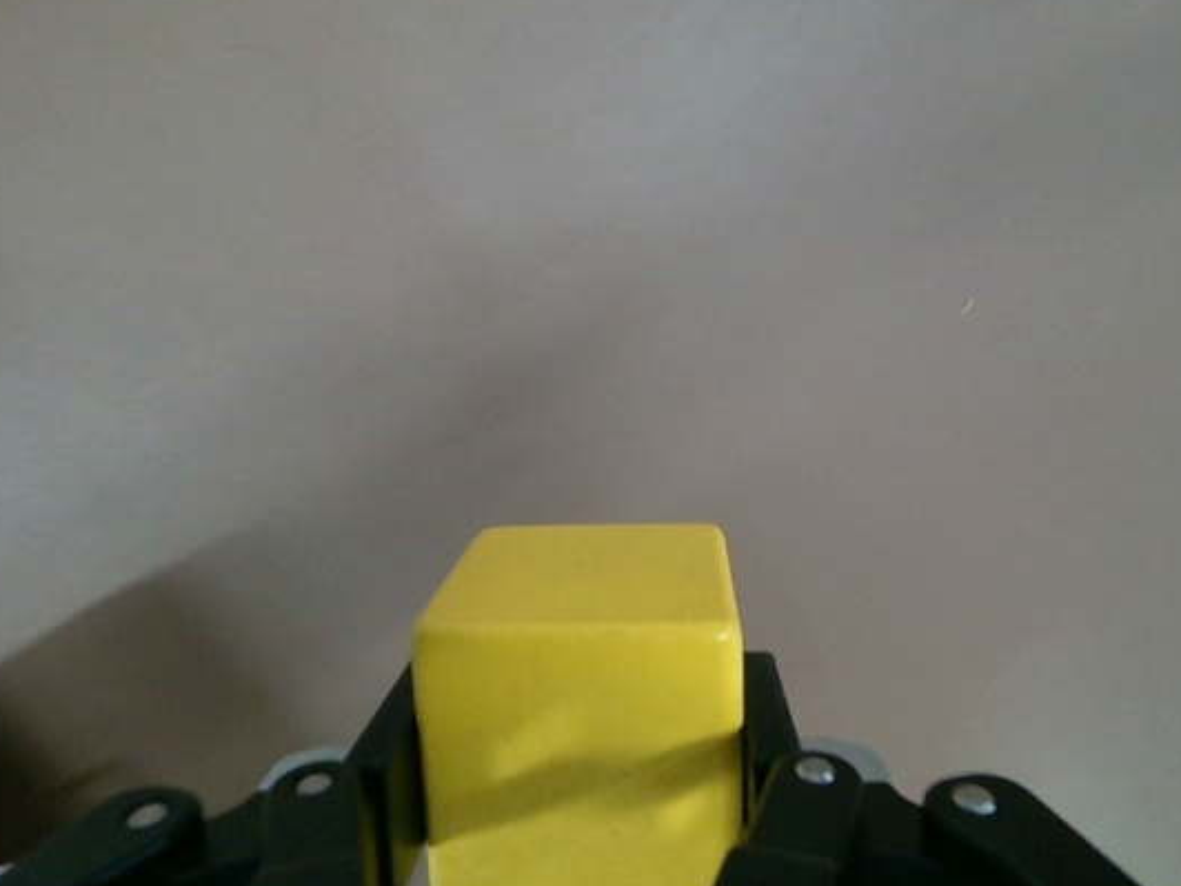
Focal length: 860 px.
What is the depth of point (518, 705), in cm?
12.8
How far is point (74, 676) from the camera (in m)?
0.501
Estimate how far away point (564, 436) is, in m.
0.488
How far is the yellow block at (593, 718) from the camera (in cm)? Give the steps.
Physical span ≈ 5.0 cm
Edges: (420, 718), (742, 718)
Span in the image = 742 - 420 = 322 px
Distance from the camera = focal length × physical span / span in the image = 860 × 5.0 / 322 = 13.4 cm
